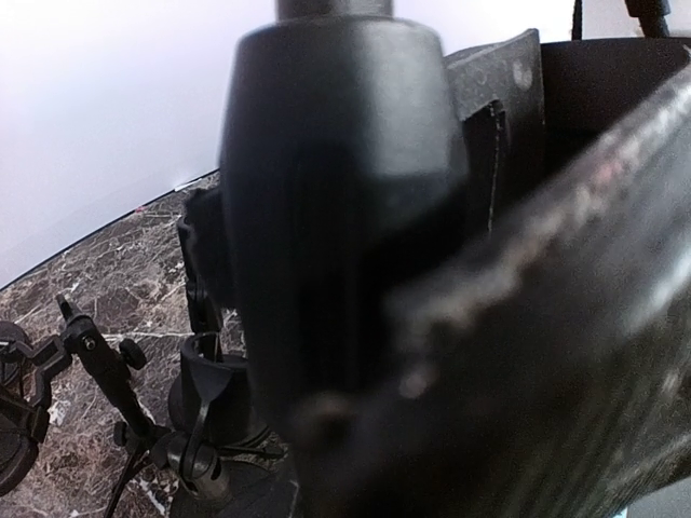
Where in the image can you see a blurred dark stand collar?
(335, 194)

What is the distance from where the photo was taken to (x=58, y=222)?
466 millimetres

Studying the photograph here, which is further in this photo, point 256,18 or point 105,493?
point 256,18

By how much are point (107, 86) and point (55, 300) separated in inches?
12.54

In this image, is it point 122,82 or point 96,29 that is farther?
point 122,82

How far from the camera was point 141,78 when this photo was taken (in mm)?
486

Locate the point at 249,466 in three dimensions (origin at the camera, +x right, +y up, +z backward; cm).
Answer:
(-7.6, -18.2, -28.7)

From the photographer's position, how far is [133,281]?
0.45 metres

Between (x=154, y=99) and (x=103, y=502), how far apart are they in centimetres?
57.3

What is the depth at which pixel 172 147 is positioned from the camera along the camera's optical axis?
1.996ft

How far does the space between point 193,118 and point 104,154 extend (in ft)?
0.62

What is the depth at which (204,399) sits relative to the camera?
0.15 metres

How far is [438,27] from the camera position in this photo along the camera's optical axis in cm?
61.5

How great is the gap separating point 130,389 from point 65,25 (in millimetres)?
474

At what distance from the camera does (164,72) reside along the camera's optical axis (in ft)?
1.70

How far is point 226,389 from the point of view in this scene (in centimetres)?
15.0

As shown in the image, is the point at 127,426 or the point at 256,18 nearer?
the point at 127,426

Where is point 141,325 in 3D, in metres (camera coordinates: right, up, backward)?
(-0.233, -0.078, -0.399)
